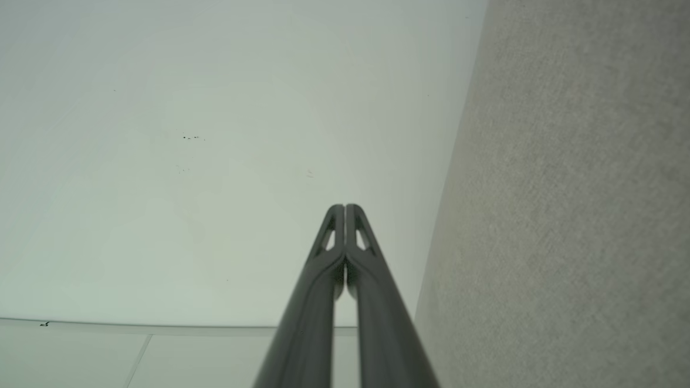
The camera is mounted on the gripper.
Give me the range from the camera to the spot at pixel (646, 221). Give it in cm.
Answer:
11.9 cm
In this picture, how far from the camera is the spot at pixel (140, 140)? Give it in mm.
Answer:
557 mm
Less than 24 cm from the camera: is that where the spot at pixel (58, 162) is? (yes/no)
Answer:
no
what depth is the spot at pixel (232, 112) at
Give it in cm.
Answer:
54.1 cm
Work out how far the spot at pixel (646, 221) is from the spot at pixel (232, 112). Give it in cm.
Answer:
56.9 cm
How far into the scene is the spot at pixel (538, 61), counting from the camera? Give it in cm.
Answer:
18.1 cm
